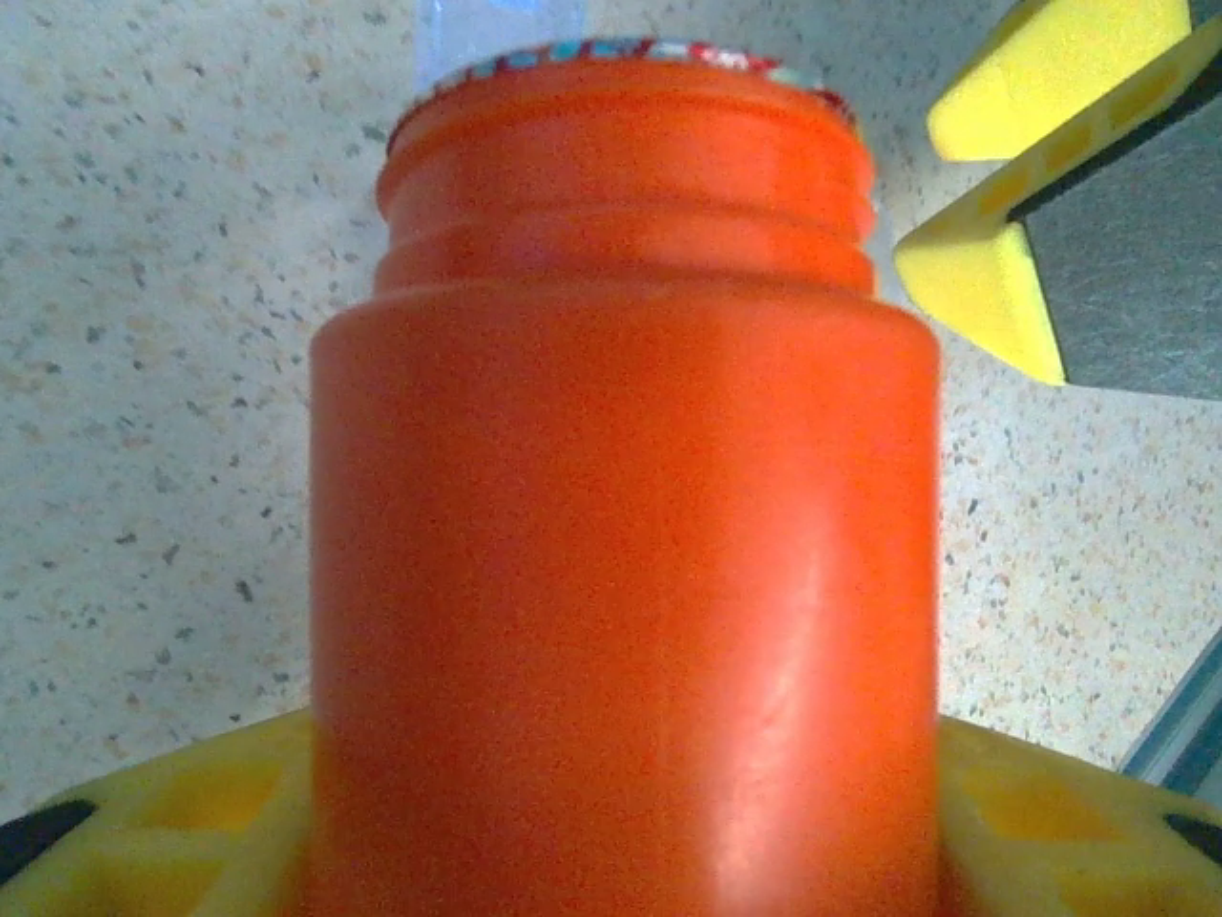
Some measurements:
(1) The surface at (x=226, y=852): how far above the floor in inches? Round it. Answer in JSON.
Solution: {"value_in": 4}
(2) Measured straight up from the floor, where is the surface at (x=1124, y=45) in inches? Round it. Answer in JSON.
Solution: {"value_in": 2}
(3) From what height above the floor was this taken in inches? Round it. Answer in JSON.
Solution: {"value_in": 6}
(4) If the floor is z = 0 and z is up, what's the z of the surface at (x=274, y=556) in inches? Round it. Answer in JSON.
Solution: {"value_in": 0}
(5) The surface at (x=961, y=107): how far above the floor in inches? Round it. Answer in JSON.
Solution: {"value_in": 1}
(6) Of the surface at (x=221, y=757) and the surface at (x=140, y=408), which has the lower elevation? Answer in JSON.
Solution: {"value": "surface at (x=140, y=408)"}
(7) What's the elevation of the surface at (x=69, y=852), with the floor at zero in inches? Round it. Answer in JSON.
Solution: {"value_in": 3}
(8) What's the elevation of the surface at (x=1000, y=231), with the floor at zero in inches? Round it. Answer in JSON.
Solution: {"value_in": 3}
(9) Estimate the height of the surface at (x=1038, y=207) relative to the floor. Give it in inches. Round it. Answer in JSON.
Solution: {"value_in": 3}
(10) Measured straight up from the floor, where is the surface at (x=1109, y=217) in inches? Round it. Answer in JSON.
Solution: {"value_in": 3}
